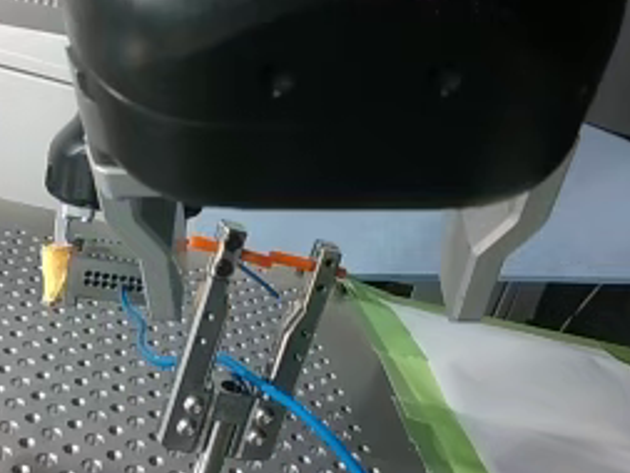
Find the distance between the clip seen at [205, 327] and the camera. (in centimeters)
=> 18.7 cm.
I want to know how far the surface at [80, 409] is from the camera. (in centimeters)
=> 37.4 cm.
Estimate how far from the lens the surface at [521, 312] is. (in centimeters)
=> 126.2 cm.
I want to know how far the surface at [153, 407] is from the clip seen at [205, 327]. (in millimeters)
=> 228 mm.
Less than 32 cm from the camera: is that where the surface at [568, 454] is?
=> No.
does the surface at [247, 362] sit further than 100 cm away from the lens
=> No.
